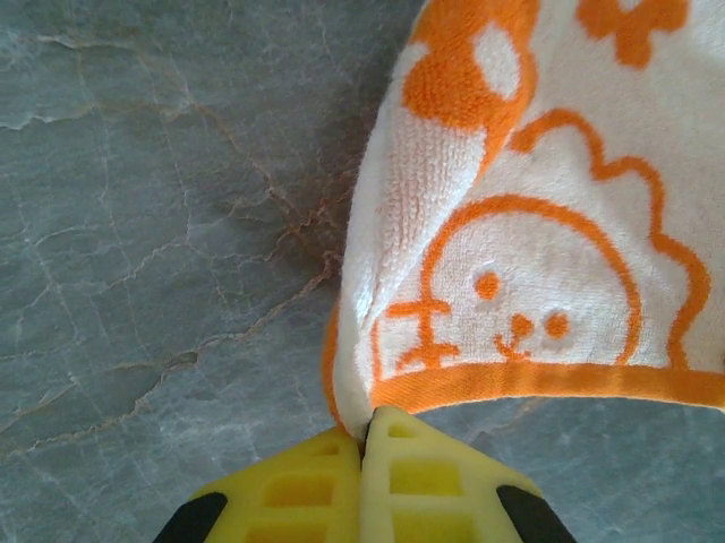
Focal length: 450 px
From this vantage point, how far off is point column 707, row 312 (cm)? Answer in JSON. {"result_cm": 18.9}
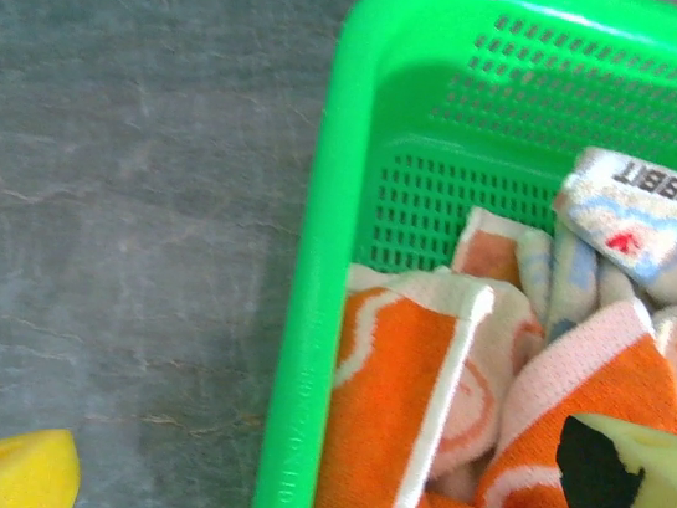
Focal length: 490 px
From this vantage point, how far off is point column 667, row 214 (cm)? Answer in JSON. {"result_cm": 22.4}
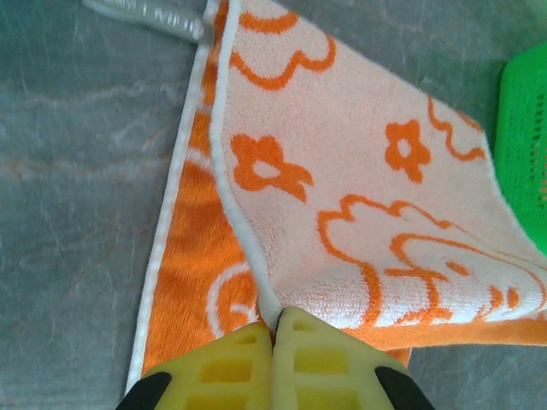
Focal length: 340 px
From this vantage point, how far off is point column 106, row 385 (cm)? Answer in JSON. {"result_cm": 17.1}
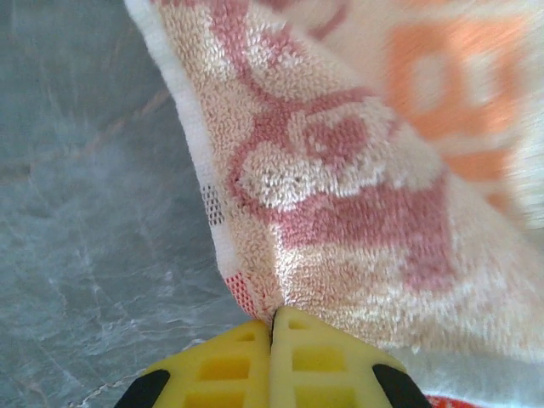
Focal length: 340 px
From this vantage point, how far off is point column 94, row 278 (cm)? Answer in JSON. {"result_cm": 11.1}
